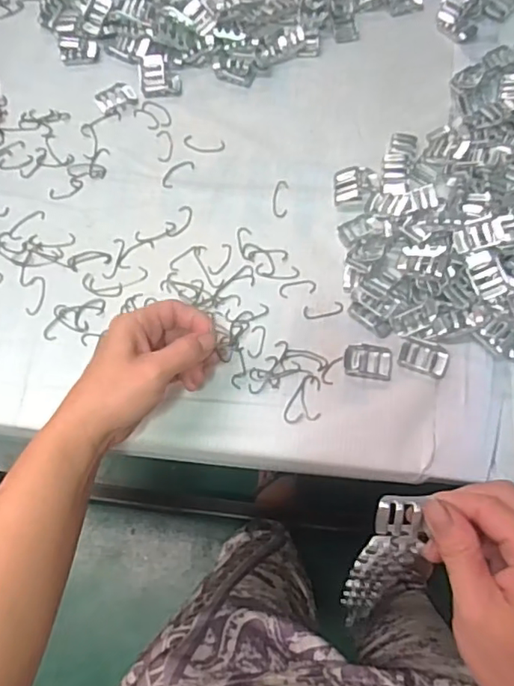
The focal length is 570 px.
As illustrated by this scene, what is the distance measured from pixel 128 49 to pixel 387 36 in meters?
0.268

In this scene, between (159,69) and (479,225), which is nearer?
(479,225)

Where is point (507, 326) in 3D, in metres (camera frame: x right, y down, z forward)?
(0.197, -0.013, 0.448)

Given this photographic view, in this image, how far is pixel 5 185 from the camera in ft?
1.792

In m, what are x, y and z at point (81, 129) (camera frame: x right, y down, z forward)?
(-0.172, -0.209, 0.565)

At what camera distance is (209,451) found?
0.449 meters

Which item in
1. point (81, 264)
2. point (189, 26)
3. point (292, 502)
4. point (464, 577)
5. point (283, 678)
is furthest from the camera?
point (292, 502)

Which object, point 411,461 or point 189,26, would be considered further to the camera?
point 189,26

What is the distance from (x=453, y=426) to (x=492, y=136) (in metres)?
0.278

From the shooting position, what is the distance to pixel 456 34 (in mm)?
589

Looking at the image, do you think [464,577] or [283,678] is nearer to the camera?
[464,577]

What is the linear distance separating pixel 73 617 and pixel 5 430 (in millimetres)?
832

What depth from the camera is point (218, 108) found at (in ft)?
1.876

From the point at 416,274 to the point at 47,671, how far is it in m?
1.071

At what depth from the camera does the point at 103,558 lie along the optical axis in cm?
117.1

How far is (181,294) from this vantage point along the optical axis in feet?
1.621

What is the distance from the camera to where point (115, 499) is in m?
1.122

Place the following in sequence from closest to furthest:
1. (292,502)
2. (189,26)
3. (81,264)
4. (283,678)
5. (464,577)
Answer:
(464,577) < (283,678) < (81,264) < (189,26) < (292,502)

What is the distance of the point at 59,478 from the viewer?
34.8cm

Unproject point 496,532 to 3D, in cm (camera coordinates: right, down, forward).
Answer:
(11.9, 9.4, 28.2)

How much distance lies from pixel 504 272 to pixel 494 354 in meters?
0.066

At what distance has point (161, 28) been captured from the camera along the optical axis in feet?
1.872

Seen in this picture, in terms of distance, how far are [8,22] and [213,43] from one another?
23.5 cm
